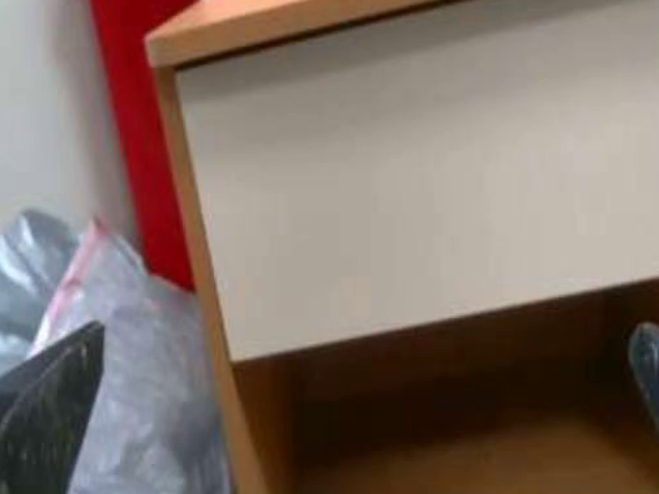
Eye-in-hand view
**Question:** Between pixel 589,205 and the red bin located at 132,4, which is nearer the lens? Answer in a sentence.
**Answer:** Comparing the red bin located at 132,4 with pixel 589,205, the nearer to the camera is pixel 589,205.

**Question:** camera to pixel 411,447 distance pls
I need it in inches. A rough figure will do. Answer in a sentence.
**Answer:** Looking through the camera, pixel 411,447 is about 27 in away.

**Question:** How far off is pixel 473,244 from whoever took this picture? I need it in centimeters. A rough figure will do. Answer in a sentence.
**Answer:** From where the picture was taken, pixel 473,244 is about 40 cm away.

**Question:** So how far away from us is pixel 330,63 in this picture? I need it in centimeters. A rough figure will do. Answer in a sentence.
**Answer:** Along the camera's viewing axis, pixel 330,63 is 36 cm out.

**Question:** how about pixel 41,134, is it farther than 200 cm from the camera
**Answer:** no

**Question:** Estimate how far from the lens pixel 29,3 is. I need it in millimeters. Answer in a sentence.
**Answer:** Pixel 29,3 sits 922 mm from the camera.

